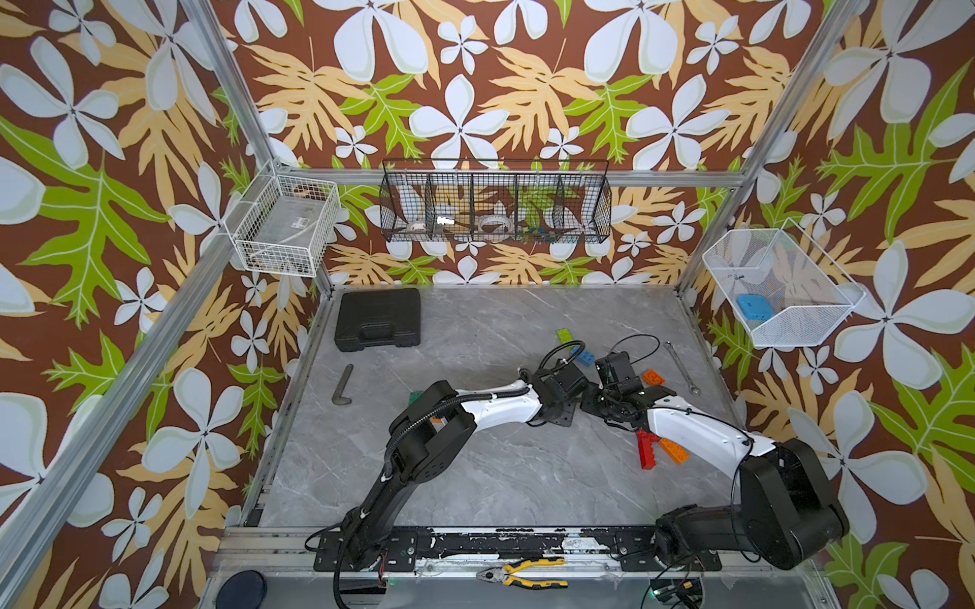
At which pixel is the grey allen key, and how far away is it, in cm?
(337, 398), 96.9 cm
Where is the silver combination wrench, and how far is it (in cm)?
(668, 342), 108.6 cm
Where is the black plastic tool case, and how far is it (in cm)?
(361, 322), 105.9 cm
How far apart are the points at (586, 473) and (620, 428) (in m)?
0.188
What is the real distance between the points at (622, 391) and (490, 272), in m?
0.660
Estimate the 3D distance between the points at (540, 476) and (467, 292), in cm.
62.7
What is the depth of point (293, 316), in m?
1.079
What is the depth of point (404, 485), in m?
0.556
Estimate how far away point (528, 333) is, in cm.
111.8
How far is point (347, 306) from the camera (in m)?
1.106
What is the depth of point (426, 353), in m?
1.068
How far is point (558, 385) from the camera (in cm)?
73.8
